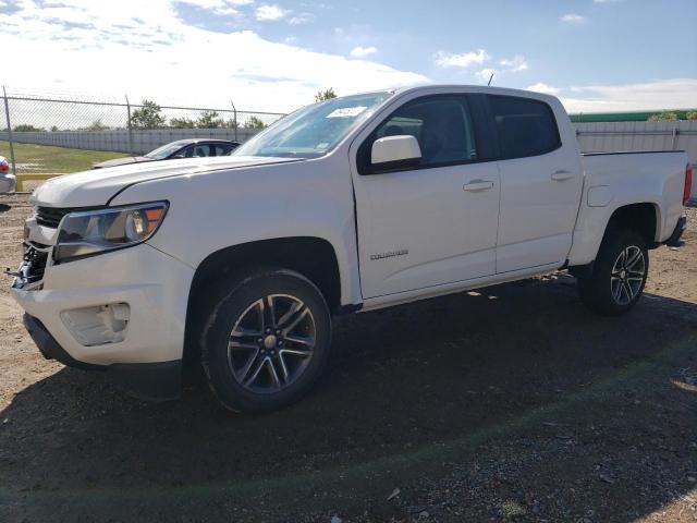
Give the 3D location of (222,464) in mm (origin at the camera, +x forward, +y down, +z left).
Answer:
(2957, 1030, 638)

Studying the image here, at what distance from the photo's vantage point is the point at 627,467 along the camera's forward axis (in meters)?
2.91

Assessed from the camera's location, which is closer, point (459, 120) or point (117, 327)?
point (117, 327)

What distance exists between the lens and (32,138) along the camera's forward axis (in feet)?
164

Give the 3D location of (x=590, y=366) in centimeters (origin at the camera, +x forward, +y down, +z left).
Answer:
(423, 76, -176)

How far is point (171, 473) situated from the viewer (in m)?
2.88

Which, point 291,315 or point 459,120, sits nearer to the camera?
point 291,315

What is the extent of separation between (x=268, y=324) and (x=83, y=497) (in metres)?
1.26

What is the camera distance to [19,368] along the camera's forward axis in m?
4.10

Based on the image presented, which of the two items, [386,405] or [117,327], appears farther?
[386,405]

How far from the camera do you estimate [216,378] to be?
3189 mm

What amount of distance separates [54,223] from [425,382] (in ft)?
8.07

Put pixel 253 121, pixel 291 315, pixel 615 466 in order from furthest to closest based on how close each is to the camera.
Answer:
pixel 253 121
pixel 291 315
pixel 615 466

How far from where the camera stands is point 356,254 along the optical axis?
3613 mm

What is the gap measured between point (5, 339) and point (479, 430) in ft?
12.2

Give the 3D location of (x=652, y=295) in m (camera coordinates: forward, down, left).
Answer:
(6.19, 0.36, -3.23)

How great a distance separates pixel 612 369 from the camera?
4164 millimetres

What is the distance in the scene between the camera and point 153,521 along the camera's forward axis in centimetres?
253

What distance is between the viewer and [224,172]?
3221 millimetres

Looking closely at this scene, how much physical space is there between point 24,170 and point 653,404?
2331 cm

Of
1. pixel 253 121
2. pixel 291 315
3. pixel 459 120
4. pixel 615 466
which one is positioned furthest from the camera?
pixel 253 121

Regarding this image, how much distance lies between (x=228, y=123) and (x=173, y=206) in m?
21.1

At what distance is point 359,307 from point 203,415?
1154 millimetres
